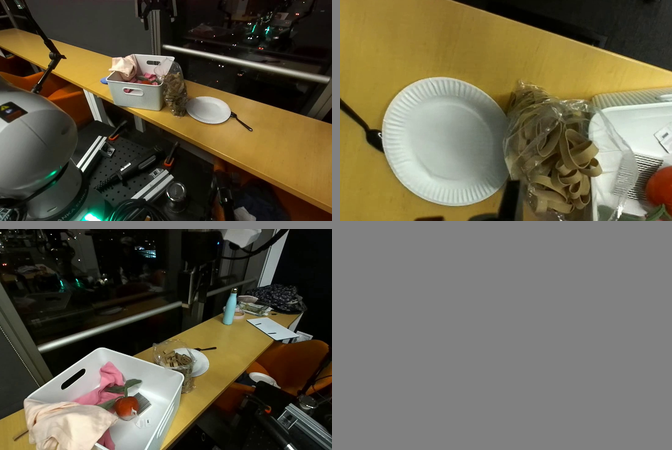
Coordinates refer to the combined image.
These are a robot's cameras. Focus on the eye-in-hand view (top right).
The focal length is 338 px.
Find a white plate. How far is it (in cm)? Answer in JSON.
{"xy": [446, 139], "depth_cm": 58.2}
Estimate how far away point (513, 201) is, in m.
0.132
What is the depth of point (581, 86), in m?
0.545
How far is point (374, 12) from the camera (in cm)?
52.3
